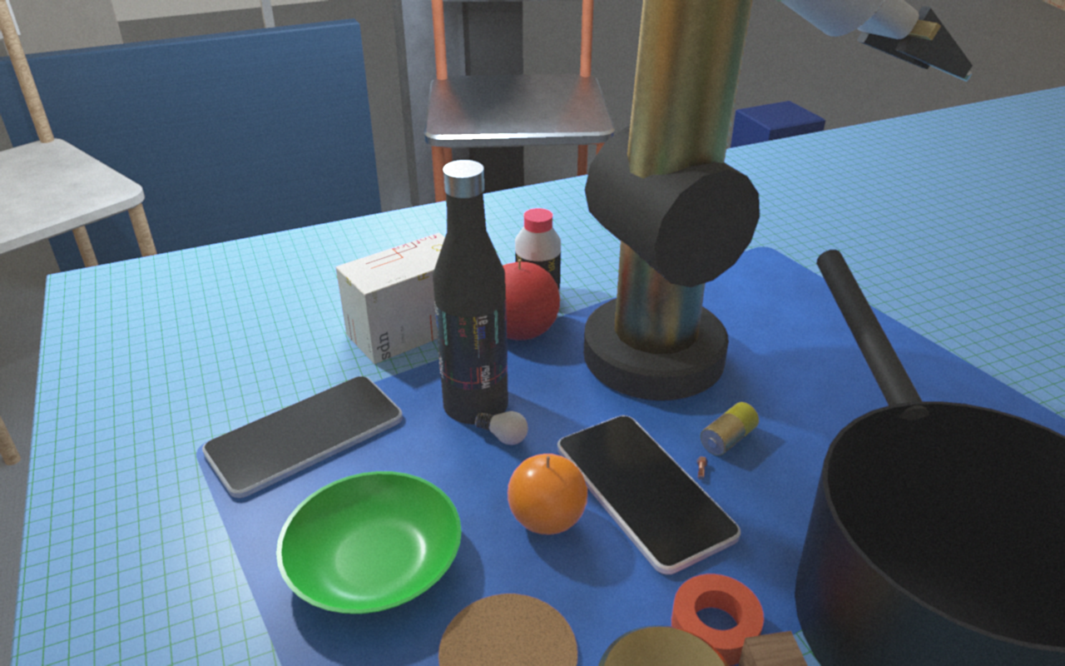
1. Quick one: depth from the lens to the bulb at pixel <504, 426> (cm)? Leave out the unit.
70.5
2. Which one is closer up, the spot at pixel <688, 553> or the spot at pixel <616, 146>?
spot at pixel <688, 553>
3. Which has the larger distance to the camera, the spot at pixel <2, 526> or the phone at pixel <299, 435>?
spot at pixel <2, 526>
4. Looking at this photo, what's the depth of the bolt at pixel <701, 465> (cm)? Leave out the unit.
69.2
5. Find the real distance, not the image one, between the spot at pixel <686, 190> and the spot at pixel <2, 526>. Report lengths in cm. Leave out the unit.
149.7
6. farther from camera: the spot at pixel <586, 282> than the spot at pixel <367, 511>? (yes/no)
yes
